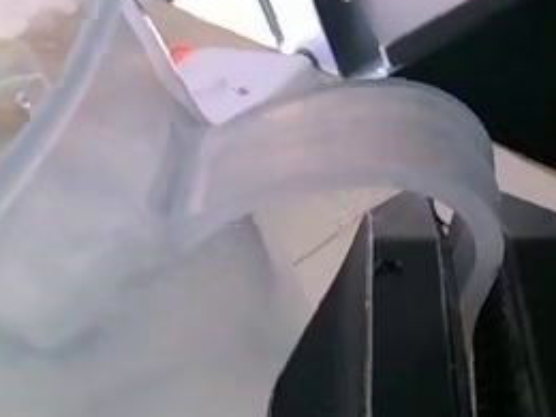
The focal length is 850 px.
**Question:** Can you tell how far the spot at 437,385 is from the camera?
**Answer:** Approx. 2.5 inches.

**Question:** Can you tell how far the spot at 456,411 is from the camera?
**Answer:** Approx. 2.4 inches.

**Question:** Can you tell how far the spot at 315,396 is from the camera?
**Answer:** Approx. 2.6 inches.

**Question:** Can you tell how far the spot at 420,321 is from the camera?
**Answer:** Approx. 2.7 inches.

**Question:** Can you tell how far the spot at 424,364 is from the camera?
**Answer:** Approx. 2.5 inches.

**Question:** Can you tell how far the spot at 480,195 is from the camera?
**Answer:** Approx. 3.2 inches.

